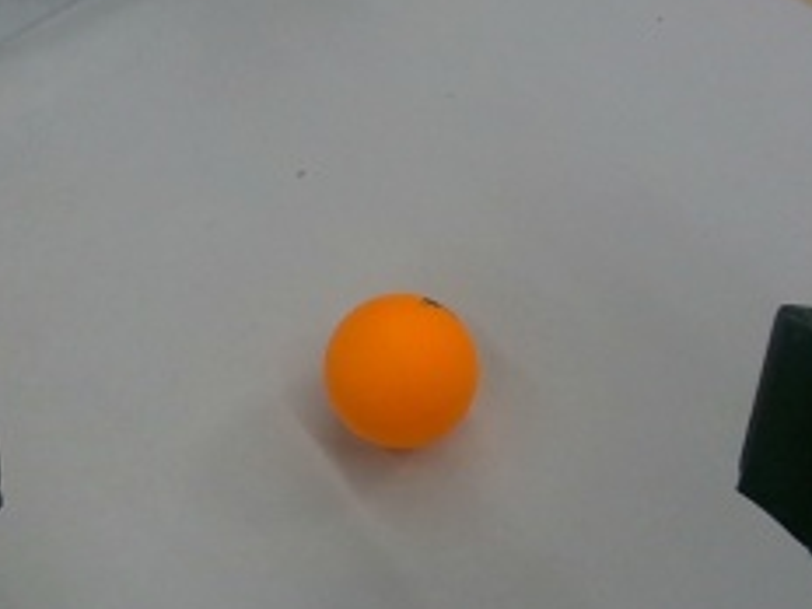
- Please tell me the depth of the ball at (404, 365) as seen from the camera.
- 18.6 cm
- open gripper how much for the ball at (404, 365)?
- 4.0 cm
